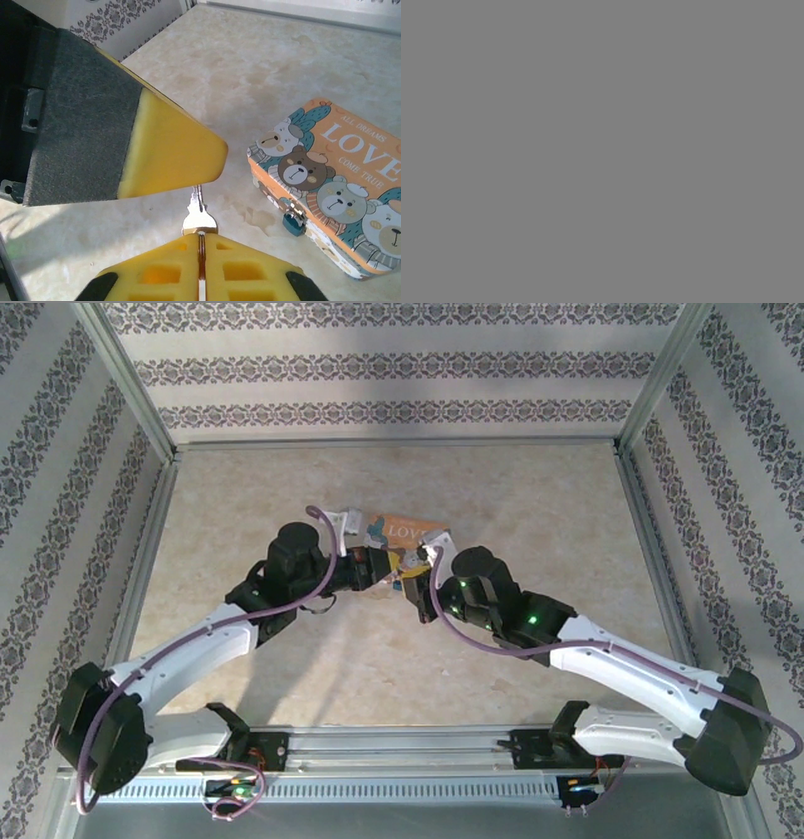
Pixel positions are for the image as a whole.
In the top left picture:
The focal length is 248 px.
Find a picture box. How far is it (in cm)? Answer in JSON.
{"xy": [351, 157], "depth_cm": 25.8}
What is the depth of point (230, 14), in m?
0.64
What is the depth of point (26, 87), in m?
0.08
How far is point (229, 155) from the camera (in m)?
0.39
